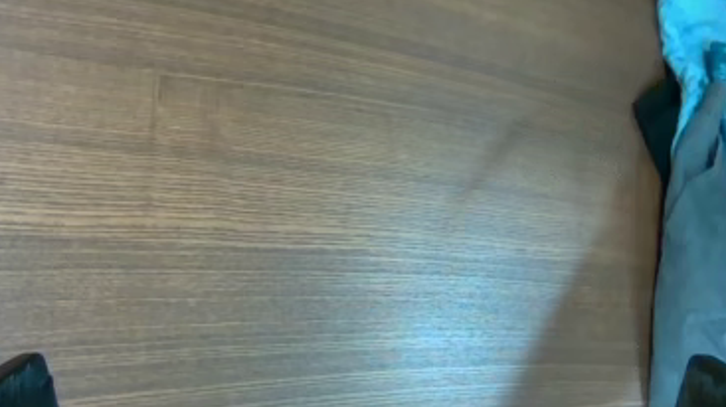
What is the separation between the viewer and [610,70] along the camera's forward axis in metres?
0.624

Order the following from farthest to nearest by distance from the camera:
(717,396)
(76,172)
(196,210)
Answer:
(196,210) → (76,172) → (717,396)

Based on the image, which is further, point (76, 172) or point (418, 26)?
point (418, 26)

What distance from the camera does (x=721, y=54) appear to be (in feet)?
2.194

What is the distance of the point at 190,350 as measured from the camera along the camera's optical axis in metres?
0.367

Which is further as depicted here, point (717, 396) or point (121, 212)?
point (121, 212)

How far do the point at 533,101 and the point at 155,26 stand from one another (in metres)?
0.323

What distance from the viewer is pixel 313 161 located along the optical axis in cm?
43.0

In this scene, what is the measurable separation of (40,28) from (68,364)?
0.183m

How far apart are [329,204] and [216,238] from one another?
81mm

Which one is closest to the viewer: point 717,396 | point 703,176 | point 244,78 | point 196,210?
point 717,396

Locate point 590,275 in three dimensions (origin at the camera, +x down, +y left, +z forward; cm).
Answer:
(6.1, -19.5, 55.2)

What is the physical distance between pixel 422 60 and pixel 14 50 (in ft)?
0.923

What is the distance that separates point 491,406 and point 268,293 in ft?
0.627

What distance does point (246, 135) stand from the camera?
0.408 meters

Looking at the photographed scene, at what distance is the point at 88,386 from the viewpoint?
1.107ft

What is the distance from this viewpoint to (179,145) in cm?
38.4

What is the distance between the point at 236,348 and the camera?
1.250 ft

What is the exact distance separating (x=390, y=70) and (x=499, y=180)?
12.7 centimetres

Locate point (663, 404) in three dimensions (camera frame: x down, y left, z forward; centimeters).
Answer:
(16.9, -25.4, 54.8)

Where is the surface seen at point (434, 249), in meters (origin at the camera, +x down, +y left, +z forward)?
(0.033, -0.052, 0.470)

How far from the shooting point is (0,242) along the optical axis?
327 millimetres

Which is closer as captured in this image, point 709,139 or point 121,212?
point 121,212
